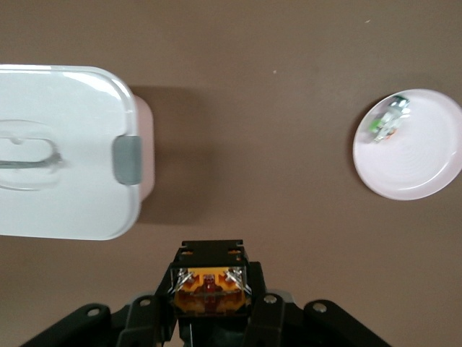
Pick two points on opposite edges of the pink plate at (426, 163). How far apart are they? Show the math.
Actual size ≈ 18.7 cm
Opposite edges: (407, 90), (407, 200)
Size in the image = 200 - 90 = 110 px
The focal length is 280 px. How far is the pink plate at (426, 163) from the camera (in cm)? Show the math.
Depth = focal length × actual size / size in the image = 280 × 18.7 / 110 = 47.6 cm
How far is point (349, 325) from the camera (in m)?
0.10
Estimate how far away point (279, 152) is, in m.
0.50
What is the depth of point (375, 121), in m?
0.46
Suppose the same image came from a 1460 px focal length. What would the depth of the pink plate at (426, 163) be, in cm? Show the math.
Depth = focal length × actual size / size in the image = 1460 × 18.7 / 110 = 248.2 cm
